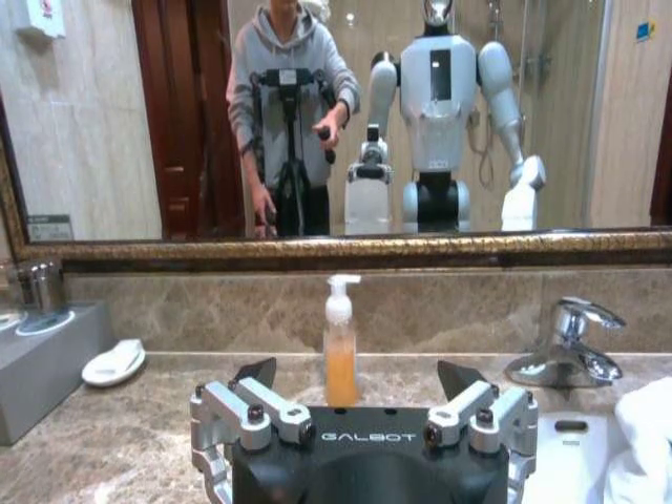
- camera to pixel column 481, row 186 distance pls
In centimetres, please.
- 218.8 centimetres
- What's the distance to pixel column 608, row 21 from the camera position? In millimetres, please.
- 1641 millimetres
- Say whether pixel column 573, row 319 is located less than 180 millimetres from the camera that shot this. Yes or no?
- no
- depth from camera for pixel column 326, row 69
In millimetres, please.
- 1224 millimetres
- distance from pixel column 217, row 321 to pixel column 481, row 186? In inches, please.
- 79.5 inches
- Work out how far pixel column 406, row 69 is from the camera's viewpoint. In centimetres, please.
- 101.4 centimetres
